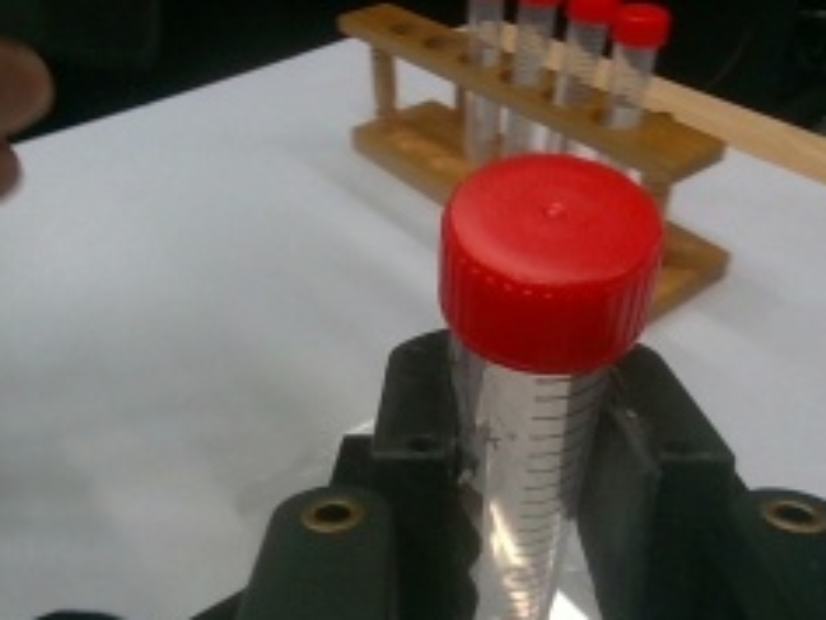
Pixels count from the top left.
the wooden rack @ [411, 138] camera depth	47.7 cm
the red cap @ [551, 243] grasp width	1.6 cm
